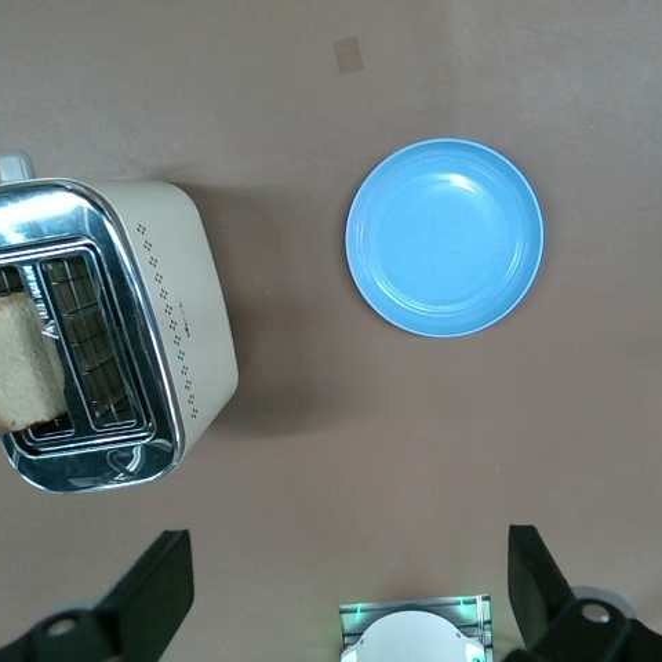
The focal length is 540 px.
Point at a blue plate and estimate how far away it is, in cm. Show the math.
Location: (446, 219)
Endpoints: (346, 238), (542, 238)
Span in the image = 542 - 346 = 196 px
Real span ≈ 19.7 cm
Distance = focal length · real span / span in the image = 540 · 19.7 / 196 = 54.3 cm
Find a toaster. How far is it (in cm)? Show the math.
Location: (109, 255)
Endpoints: (49, 179), (135, 482)
Span in the image = √((135 - 49)² + (482 - 179)²) = 315 px
Real span ≈ 24.4 cm
Distance = focal length · real span / span in the image = 540 · 24.4 / 315 = 41.8 cm
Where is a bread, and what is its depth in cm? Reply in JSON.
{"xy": [2, 366], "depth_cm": 38.8}
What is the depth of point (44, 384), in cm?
41.5
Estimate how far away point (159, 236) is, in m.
0.438
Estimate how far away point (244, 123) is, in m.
0.530
